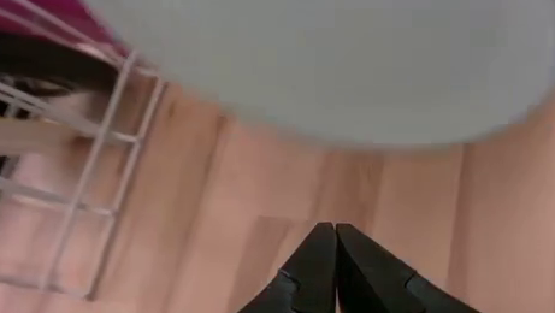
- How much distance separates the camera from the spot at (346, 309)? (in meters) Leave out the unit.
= 0.087
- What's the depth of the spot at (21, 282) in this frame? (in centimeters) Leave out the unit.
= 38.8
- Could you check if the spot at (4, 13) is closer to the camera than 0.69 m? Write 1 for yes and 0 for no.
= 1
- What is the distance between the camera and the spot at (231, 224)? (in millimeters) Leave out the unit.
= 277
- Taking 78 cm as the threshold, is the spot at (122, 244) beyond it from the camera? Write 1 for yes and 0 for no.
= 0
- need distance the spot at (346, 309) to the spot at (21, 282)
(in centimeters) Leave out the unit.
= 41.1
